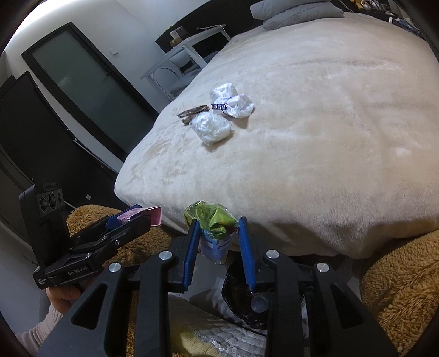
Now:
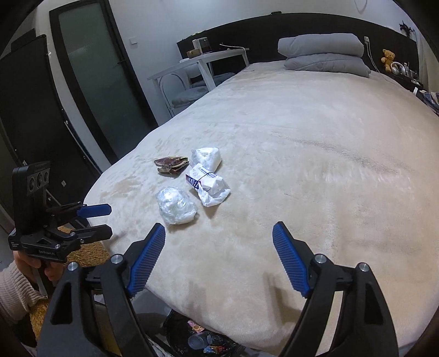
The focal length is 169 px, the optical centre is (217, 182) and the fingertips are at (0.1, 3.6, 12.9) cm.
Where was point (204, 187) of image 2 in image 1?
[232, 104]
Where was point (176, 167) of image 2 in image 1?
[199, 111]
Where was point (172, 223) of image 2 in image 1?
[212, 140]
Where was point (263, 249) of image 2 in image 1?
[300, 129]
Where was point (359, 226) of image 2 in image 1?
[368, 94]
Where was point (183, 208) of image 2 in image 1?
[218, 123]
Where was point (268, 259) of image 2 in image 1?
[308, 133]
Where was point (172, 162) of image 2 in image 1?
[195, 109]
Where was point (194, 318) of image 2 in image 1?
[259, 219]
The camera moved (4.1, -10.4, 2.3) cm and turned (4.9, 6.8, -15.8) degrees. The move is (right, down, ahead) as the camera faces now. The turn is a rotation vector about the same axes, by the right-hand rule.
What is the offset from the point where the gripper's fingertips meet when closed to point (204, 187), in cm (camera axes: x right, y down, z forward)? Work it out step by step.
Same point in image 1: (232, 104)
Lens distortion: too large to triangulate
Depth by eye ≈ 24.1 cm
Right of the camera = (x − centre x) × depth ÷ focal length = (204 − 217) × 24.1 ÷ 169 = -1.9 cm
Down from the camera = (y − centre y) × depth ÷ focal length = (187 − 182) × 24.1 ÷ 169 = 0.7 cm
Offset = (right, down, depth) − fingertips = (-1.9, 0.7, 24.1) − (0.1, 3.6, 12.9) = (-2.0, -2.9, 11.2) cm
Is that point where the fingertips would close? no
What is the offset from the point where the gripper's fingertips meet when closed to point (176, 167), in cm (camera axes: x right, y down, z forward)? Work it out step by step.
Same point in image 1: (199, 111)
Lens distortion: too large to triangulate
Depth by eye ≈ 32.6 cm
Right of the camera ≈ -8.1 cm
Down from the camera ≈ -3.0 cm
Offset = (right, down, depth) − fingertips = (-8.1, -3.0, 32.6) − (0.1, 3.6, 12.9) = (-8.2, -6.6, 19.7) cm
Is that point where the fingertips would close? no
